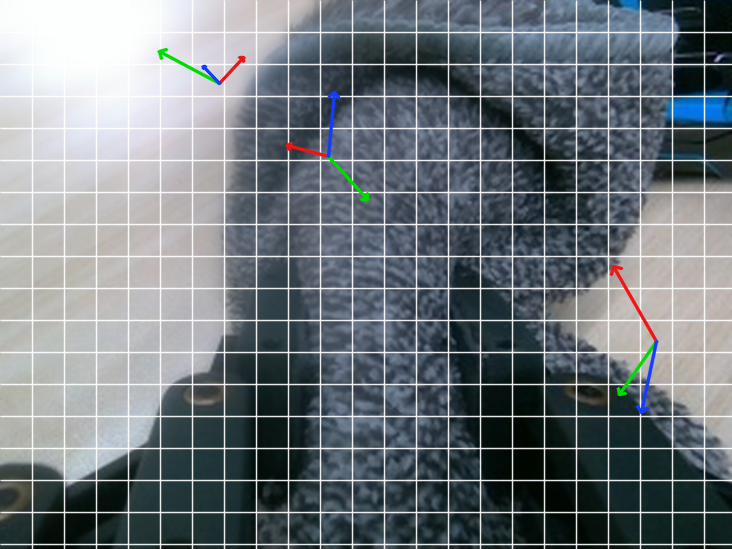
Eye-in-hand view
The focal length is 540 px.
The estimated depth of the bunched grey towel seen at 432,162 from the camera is 8.2cm.
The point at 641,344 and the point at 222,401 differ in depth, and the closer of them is the point at 222,401.
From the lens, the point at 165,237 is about 12.9cm away.
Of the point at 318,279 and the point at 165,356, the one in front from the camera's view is the point at 318,279.
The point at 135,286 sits 12.2cm from the camera.
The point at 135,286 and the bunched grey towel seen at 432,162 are 7.8cm apart.
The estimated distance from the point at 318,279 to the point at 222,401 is 2.2cm.
